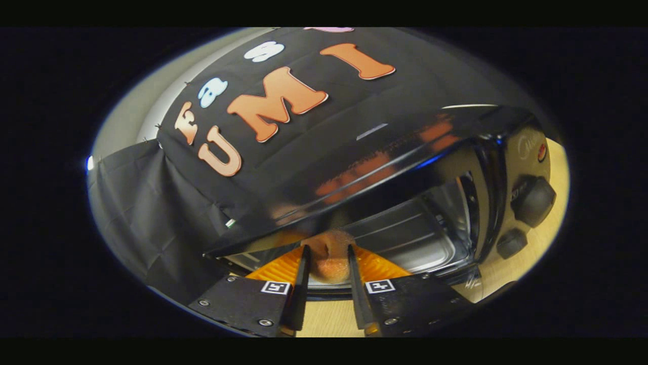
distance from camera to the spot at x=341, y=272 = 12 centimeters
distance from camera to the spot at x=393, y=289 = 6 centimeters
distance from camera to the spot at x=283, y=280 = 9 centimeters
distance from camera to the spot at x=368, y=293 = 6 centimeters
distance from camera to the spot at x=310, y=246 = 14 centimeters
distance from camera to the spot at x=424, y=264 = 13 centimeters
